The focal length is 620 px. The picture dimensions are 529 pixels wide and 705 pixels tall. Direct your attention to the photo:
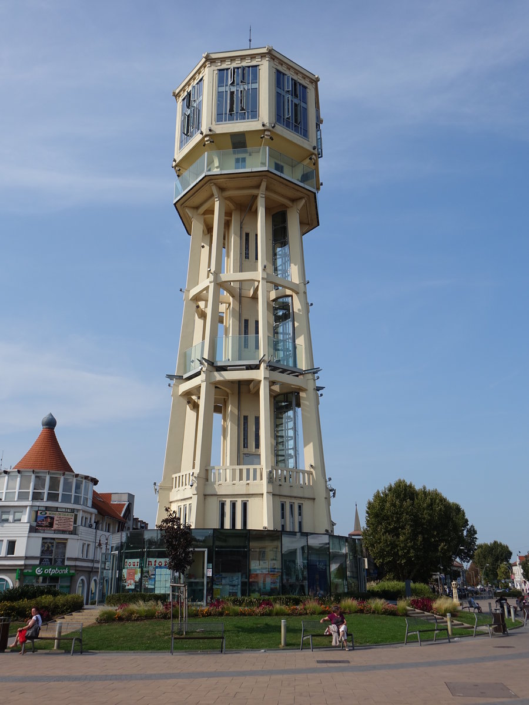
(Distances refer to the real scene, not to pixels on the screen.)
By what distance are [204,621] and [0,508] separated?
30207 mm

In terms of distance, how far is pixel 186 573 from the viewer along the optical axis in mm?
27047

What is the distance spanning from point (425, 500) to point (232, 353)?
30.3 meters

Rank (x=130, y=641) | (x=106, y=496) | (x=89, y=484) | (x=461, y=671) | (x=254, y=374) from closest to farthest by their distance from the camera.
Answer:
(x=461, y=671) < (x=130, y=641) < (x=254, y=374) < (x=89, y=484) < (x=106, y=496)

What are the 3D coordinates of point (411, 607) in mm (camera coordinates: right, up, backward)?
(6939, -12008, -29062)

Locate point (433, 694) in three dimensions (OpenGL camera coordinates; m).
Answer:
(3.32, -6.72, -12.13)

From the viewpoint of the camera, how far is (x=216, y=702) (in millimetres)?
11352

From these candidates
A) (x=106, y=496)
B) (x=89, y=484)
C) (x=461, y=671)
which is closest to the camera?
(x=461, y=671)

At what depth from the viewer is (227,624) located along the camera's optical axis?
74.5 feet

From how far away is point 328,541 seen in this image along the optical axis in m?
30.4

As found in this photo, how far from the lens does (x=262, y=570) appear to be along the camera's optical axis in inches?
1128

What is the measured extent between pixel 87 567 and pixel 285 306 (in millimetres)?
27949

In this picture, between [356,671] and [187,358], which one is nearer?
[356,671]

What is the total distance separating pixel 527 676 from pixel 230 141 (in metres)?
31.7

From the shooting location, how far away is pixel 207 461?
32.0 m

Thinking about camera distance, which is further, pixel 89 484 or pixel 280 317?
pixel 89 484

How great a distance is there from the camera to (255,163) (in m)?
35.8

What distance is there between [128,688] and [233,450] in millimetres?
21947

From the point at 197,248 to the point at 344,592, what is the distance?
21.5m

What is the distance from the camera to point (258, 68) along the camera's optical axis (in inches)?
1491

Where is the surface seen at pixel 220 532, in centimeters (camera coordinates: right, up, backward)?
(-208, -843, -2886)

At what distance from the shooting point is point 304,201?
3828cm

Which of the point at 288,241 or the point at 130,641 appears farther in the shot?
the point at 288,241
